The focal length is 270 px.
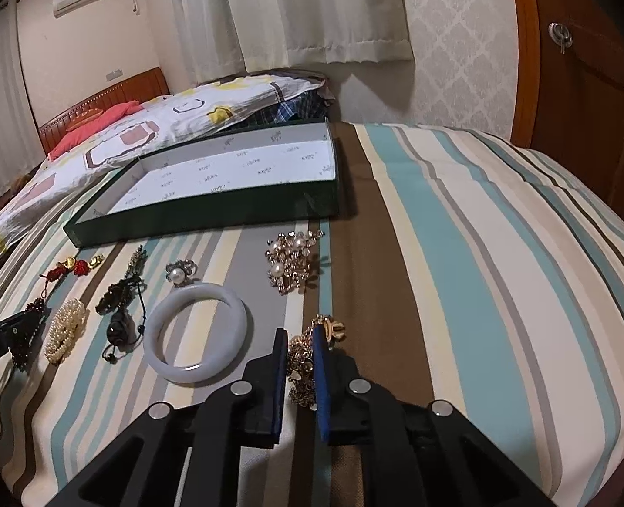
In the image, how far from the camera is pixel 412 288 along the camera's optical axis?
156 mm

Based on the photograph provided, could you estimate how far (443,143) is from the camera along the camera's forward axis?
33.6 cm

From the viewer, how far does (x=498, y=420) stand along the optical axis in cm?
8.7

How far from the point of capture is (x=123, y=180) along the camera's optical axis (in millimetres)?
339

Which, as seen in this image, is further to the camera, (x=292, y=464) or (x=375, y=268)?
(x=375, y=268)

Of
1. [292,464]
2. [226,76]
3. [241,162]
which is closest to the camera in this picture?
[292,464]

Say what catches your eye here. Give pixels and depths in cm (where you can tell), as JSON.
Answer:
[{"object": "tangled gold chain", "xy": [302, 364]}, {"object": "pearl brooch", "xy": [291, 260], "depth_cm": 16.8}, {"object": "pearl ring", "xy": [180, 273]}, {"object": "wooden cabinet", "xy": [588, 103]}, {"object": "white bangle", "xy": [202, 291]}]

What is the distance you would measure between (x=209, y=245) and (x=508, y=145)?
20.49 inches

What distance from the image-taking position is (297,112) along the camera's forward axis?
2.751 ft

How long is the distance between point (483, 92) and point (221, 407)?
0.877 m

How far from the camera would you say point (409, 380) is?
0.114 meters

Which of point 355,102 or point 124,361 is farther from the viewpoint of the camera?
point 355,102

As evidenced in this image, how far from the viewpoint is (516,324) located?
0.125 m

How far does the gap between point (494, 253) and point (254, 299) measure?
0.587ft

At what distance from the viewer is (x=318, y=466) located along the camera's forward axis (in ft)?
0.285

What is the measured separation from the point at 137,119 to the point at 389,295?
1245mm

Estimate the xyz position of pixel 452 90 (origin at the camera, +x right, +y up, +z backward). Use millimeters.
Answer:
(428, 499, -615)

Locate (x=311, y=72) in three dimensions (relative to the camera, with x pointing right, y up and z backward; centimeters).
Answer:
(0.7, 74.4, -91.2)
